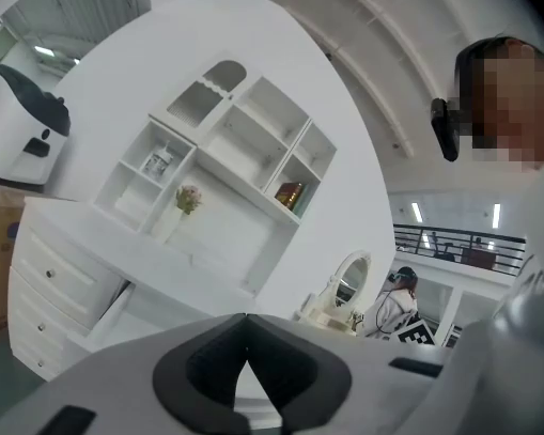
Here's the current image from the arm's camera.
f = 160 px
* **camera depth of the spot at pixel (346,111):** 154.9 centimetres.
* **the spot at pixel (270,270) depth:** 89.1 centimetres.
* **nearer of the spot at pixel (255,227) and the spot at pixel (357,140):** The spot at pixel (255,227).
